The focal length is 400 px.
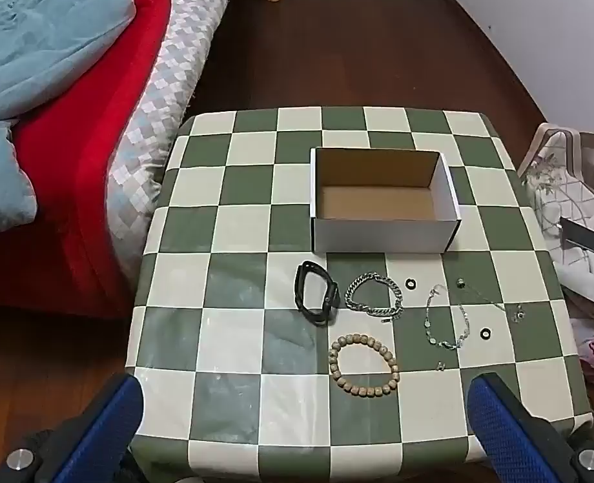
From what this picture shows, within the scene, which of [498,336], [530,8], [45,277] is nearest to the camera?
[498,336]

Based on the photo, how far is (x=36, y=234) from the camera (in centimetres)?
57.0

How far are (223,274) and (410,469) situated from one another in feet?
1.032

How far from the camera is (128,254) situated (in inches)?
23.47

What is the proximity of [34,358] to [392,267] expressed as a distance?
93.5cm

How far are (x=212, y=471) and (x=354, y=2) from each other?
7.471ft

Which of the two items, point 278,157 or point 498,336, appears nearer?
point 498,336

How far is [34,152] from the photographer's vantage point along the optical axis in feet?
1.845

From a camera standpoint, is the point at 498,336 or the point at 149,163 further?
the point at 149,163

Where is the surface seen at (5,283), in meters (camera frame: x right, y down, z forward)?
(-0.605, 0.079, 0.657)

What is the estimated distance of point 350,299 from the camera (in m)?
0.454

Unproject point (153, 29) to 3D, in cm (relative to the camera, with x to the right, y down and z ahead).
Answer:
(-34.9, -52.1, 82.4)

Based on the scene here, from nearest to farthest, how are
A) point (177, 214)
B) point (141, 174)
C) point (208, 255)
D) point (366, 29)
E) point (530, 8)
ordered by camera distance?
point (208, 255) → point (177, 214) → point (141, 174) → point (530, 8) → point (366, 29)

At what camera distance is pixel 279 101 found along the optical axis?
4.530 ft

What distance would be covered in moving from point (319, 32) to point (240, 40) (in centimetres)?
37.3

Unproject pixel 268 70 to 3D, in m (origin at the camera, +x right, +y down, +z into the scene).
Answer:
(-0.115, -0.699, 1.509)

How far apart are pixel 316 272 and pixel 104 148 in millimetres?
391

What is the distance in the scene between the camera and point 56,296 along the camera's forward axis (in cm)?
67.5

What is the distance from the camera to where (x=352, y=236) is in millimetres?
464

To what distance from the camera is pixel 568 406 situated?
0.359 meters

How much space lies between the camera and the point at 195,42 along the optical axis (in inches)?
34.38

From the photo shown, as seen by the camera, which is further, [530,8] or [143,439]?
[530,8]

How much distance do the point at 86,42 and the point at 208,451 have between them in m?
0.822
